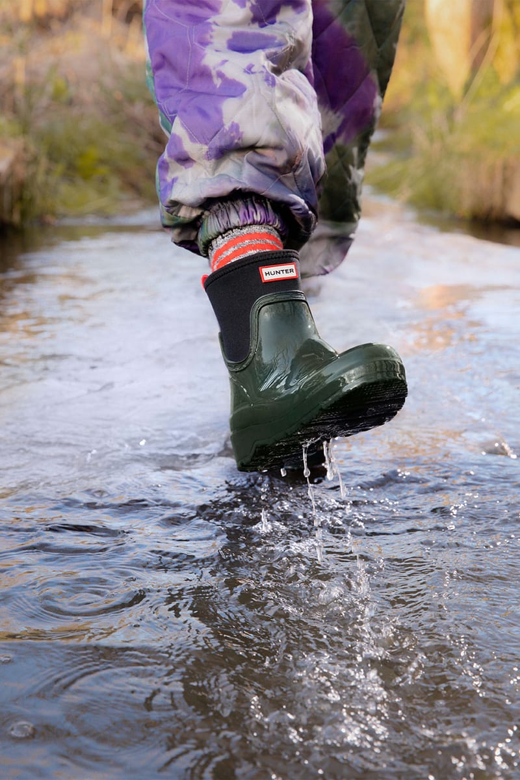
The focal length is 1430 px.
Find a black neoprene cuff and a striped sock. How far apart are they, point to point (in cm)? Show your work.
Black neoprene cuff: at (246, 291), depth ≈ 127.1 cm
Striped sock: at (242, 243), depth ≈ 127.0 cm
Offset across the image ≈ 4.2 cm
Depth offset = 127.1 - 127.0 = 0.1 cm
Distance = sqrt(offset across the image^2 + depth offset^2) = sqrt(4.2^2 + 0.1^2) = 4.2 cm
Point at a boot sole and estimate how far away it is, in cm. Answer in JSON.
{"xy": [327, 420], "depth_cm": 120.6}
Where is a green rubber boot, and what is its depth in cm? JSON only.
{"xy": [292, 366], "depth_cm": 124.3}
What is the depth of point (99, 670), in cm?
104.7
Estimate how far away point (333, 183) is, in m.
1.641
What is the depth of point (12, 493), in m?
1.361
